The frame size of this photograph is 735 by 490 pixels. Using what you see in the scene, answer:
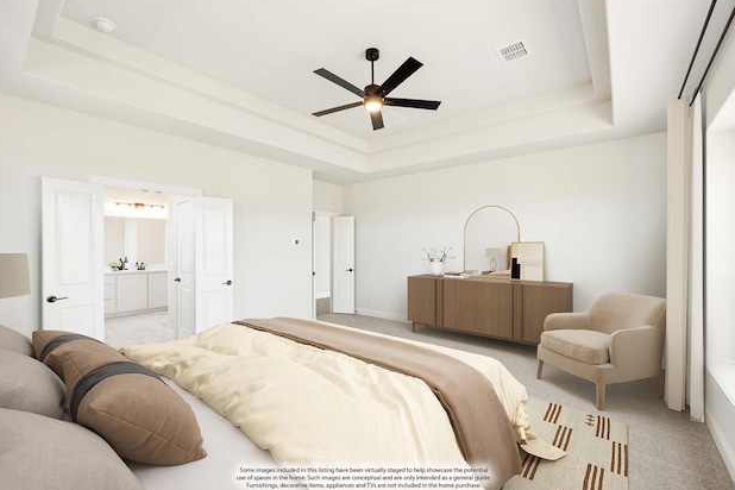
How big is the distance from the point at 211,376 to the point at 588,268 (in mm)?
4492

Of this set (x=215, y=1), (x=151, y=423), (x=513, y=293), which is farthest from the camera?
(x=513, y=293)

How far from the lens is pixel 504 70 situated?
11.6ft

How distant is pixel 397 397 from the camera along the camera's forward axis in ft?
4.90

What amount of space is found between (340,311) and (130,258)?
4576mm

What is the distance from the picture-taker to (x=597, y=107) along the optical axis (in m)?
3.90

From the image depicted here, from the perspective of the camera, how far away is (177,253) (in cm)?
507

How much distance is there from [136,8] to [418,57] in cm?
226

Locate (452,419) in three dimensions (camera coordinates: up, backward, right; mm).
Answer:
(-743, -1518, 362)

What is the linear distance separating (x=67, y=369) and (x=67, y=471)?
0.72m

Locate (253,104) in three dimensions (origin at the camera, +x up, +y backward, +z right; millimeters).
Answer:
(1623, -4106, -1310)

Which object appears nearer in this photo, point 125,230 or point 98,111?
point 98,111

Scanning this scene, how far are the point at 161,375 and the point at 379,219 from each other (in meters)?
5.01

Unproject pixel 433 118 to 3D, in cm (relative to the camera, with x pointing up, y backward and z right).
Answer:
(168, -475, 87)

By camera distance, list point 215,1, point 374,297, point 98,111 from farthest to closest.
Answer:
point 374,297
point 98,111
point 215,1

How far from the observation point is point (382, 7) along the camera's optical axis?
262 cm

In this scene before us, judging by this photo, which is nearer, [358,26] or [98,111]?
[358,26]

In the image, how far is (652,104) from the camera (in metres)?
3.26

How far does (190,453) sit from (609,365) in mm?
3054

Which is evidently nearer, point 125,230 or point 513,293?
point 513,293

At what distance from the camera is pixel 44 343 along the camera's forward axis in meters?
1.67

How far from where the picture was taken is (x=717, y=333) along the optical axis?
2.54m

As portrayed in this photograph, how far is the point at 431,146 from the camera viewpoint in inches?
204
